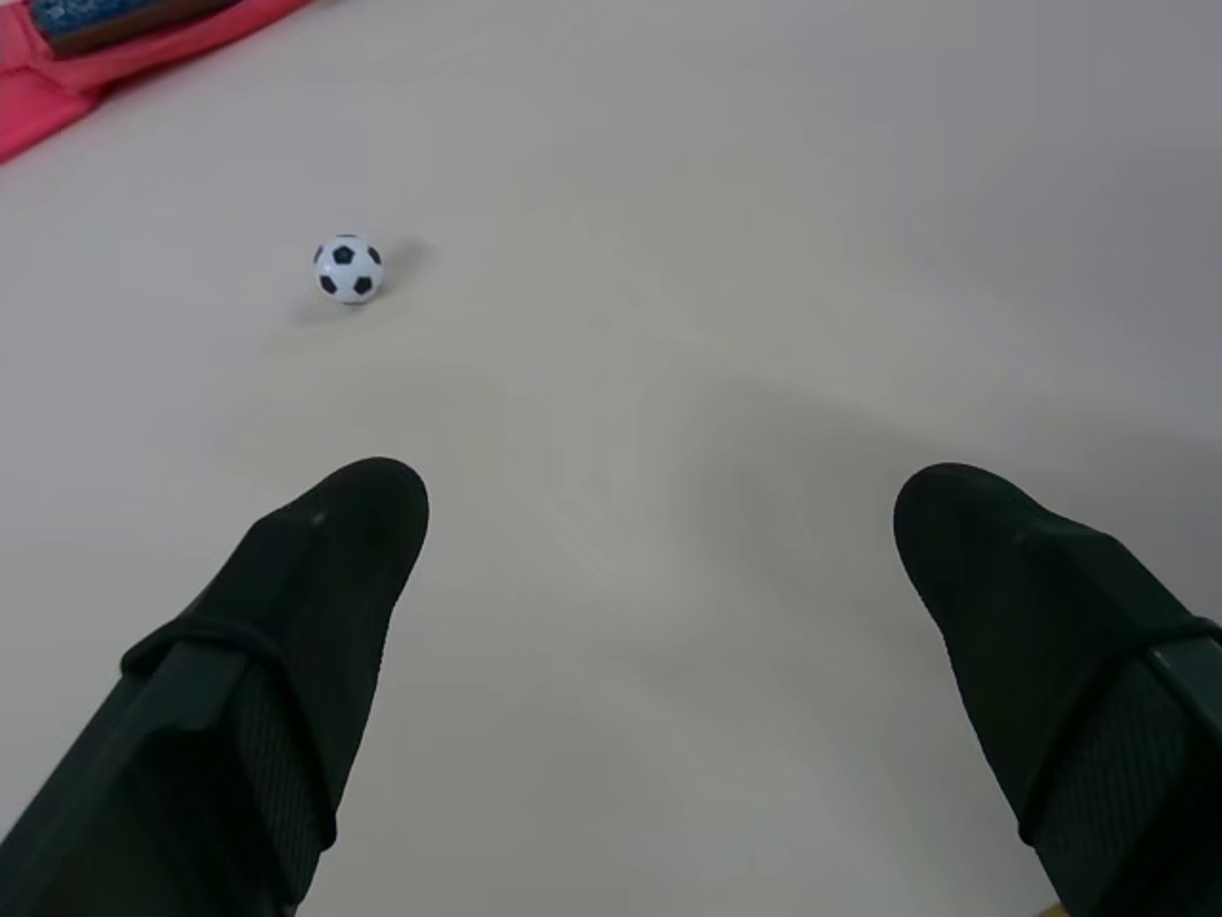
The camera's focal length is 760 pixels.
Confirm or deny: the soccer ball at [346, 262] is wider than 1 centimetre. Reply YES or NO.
YES
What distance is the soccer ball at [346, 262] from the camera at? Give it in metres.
0.267 metres
